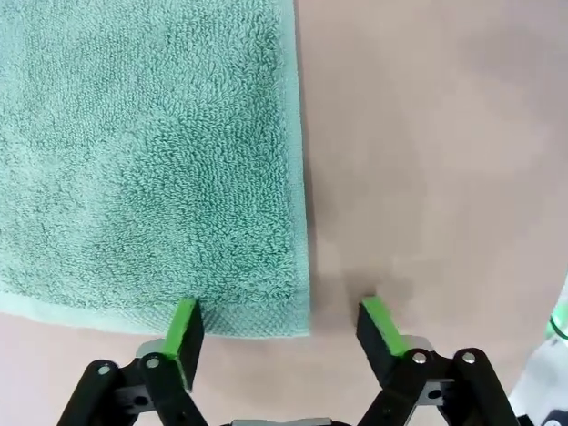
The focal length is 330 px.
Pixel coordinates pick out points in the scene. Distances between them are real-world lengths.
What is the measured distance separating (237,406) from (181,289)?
8.9 cm

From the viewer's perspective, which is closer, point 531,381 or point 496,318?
point 496,318

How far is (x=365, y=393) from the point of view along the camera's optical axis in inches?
6.55

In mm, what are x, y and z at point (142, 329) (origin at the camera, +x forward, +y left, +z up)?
(156, 75, -62)

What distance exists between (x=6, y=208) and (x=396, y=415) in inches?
7.87

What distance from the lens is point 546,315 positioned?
5.72 inches

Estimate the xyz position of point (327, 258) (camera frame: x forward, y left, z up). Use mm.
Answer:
(136, -18, -19)

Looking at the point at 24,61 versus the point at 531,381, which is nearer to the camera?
the point at 24,61

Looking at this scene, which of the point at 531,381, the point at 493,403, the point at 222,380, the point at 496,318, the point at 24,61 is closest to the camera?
the point at 493,403

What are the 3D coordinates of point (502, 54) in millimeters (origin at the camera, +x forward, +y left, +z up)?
(101, -88, 64)

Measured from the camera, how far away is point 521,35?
0.318 ft

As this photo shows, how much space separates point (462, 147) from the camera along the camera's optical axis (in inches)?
4.59

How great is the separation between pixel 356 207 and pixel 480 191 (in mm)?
55

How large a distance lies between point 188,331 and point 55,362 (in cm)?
14.9

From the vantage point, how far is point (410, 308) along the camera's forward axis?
0.472 ft

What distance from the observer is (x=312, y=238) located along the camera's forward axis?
13.3cm

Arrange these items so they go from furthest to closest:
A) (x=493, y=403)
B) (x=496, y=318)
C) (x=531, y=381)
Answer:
(x=531, y=381)
(x=496, y=318)
(x=493, y=403)

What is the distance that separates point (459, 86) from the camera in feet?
0.355

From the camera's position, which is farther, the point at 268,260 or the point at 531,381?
the point at 531,381

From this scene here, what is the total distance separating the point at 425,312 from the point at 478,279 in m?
0.031

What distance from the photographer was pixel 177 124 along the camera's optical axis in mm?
118

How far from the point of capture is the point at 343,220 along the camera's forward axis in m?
0.130

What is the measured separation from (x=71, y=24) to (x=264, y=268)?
0.137 m
